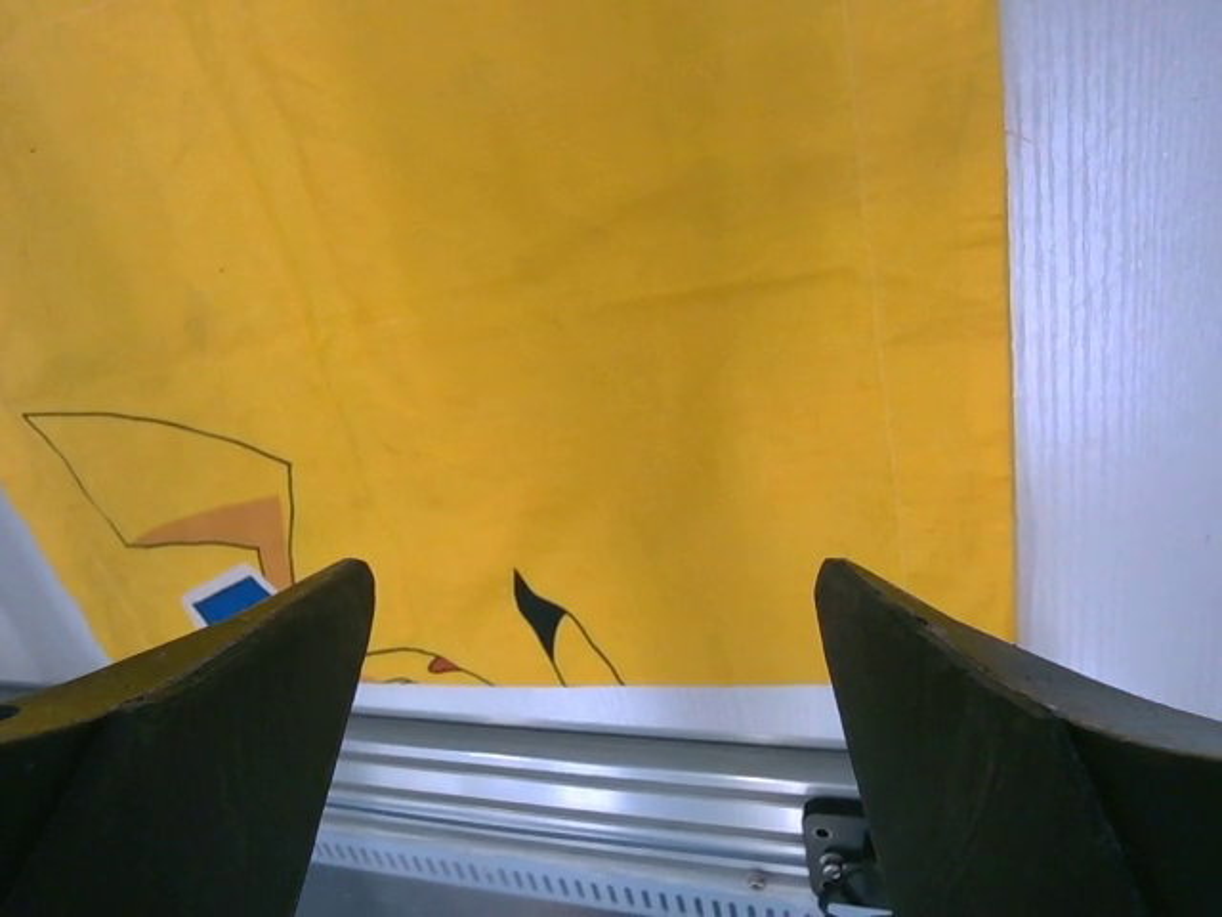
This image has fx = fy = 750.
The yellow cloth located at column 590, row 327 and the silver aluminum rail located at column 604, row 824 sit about 303mm from each other.
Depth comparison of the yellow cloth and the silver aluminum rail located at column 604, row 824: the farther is the silver aluminum rail.
